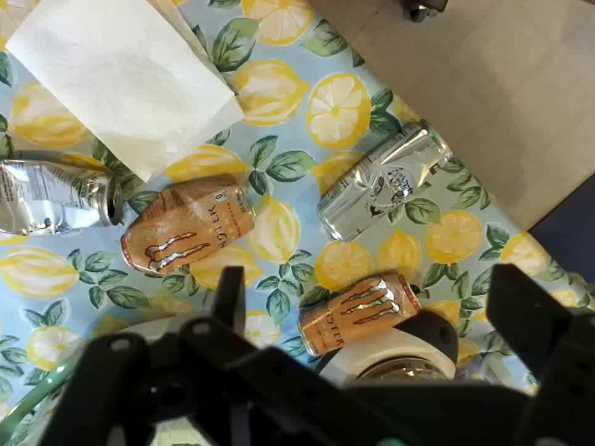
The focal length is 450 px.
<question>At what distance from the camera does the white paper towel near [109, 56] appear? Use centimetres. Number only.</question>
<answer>44.3</answer>
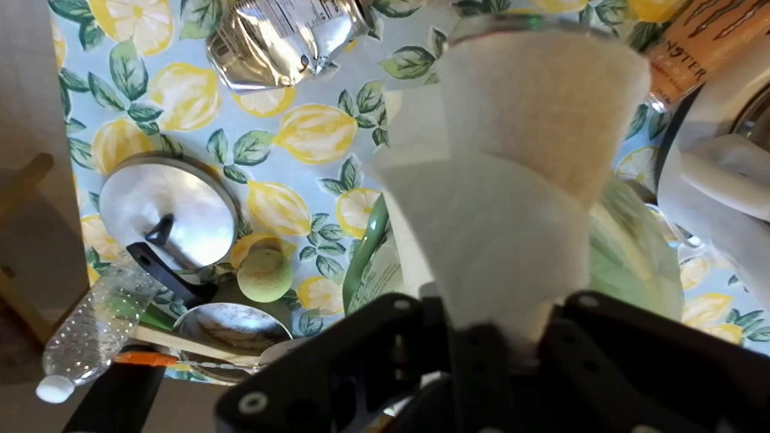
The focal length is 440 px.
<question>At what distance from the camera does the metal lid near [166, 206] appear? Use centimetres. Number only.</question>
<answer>50.9</answer>
